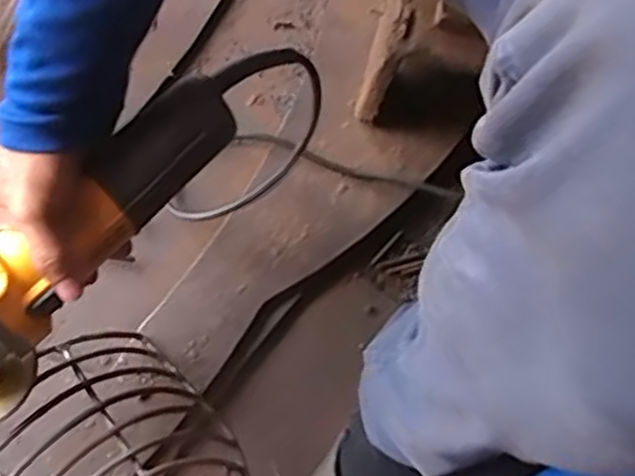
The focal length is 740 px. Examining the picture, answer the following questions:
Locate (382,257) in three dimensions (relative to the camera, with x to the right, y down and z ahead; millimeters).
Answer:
(53, 17, 674)

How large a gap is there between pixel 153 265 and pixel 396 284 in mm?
212

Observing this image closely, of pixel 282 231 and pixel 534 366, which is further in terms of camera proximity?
pixel 282 231

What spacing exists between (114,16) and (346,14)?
0.380 metres

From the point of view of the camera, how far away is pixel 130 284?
0.610m

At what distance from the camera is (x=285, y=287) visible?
0.642m

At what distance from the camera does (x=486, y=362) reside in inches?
11.59

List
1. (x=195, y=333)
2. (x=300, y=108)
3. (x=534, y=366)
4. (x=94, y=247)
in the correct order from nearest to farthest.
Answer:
(x=534, y=366), (x=94, y=247), (x=195, y=333), (x=300, y=108)

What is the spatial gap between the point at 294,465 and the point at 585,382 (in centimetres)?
42.1

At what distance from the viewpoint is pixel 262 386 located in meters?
0.621

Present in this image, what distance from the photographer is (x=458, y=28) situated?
1.883 feet

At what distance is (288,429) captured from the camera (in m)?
0.610

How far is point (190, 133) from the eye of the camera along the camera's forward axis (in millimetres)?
478

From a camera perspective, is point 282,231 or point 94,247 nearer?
point 94,247

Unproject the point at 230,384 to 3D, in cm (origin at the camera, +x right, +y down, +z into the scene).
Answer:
(-7.4, 12.0, 60.8)

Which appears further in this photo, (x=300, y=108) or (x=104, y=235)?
(x=300, y=108)

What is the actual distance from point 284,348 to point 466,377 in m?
0.321

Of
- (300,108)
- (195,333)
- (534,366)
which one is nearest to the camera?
(534,366)

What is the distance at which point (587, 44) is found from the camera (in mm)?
183

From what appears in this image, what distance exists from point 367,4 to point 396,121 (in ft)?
0.445

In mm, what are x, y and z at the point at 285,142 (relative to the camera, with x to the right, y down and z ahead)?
(-31, -87, 675)

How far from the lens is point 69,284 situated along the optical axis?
435 millimetres

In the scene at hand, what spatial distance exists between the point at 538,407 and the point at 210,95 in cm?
31.3
